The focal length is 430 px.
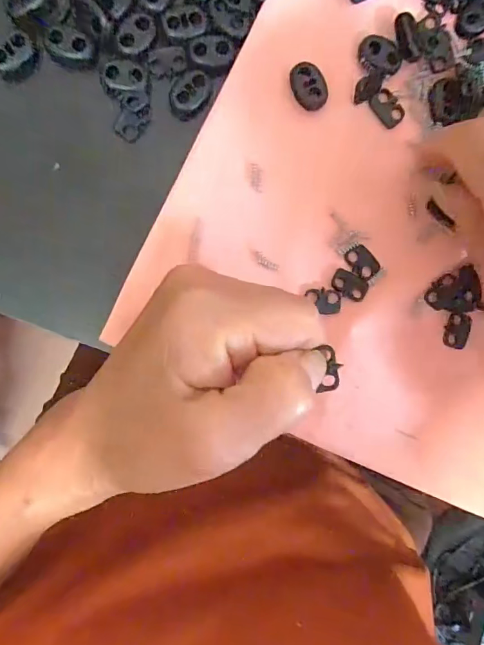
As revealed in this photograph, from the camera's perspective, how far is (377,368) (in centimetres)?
21.5

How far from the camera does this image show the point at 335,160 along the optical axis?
8.19 inches

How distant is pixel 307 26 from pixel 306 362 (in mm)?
160

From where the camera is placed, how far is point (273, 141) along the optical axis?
0.205 metres

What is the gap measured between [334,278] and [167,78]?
0.122 metres

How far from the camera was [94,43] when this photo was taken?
193 mm

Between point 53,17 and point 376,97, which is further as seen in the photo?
point 376,97

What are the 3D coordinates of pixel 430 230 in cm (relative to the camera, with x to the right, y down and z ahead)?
(9.4, -4.6, 21.6)

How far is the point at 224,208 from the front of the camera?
206mm

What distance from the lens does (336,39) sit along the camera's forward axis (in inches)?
7.96

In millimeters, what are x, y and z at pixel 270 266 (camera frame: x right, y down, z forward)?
(14, -27, 209)

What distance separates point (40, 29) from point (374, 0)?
0.499 ft

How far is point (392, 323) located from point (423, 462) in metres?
0.074

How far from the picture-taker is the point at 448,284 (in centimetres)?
21.7

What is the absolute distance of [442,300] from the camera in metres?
0.219

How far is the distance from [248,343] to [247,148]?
0.364ft

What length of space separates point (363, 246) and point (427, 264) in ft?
0.111

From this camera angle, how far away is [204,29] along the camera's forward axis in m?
0.196

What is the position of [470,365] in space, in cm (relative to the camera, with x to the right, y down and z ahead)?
(11.9, 2.3, 22.5)
